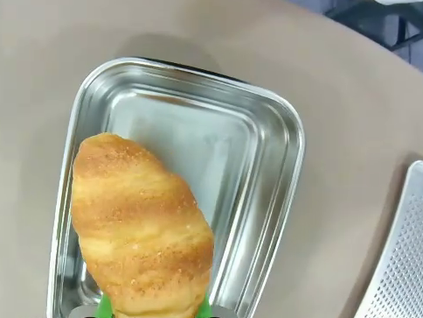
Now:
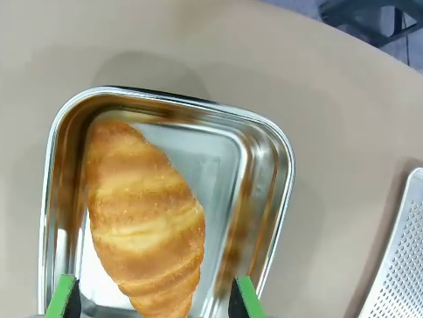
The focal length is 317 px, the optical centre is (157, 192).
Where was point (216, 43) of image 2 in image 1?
[231, 30]
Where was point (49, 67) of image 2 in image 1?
[70, 43]
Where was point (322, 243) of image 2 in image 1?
[326, 229]
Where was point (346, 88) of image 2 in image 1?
[351, 80]
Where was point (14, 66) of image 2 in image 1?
[36, 41]
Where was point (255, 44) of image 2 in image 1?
[267, 33]
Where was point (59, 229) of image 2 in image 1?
hidden
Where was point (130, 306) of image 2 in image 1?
hidden
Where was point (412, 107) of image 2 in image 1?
[414, 103]
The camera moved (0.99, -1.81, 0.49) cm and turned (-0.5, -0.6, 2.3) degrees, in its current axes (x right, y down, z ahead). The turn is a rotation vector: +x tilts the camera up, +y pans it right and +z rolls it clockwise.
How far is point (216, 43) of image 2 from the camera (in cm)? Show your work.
Same point in image 1: (231, 30)
Lens distortion: too large to triangulate
Depth by eye: about 18.8 cm
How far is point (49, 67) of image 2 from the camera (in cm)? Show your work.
Same point in image 1: (70, 43)
Lens distortion: too large to triangulate
Depth by eye: about 19.0 cm
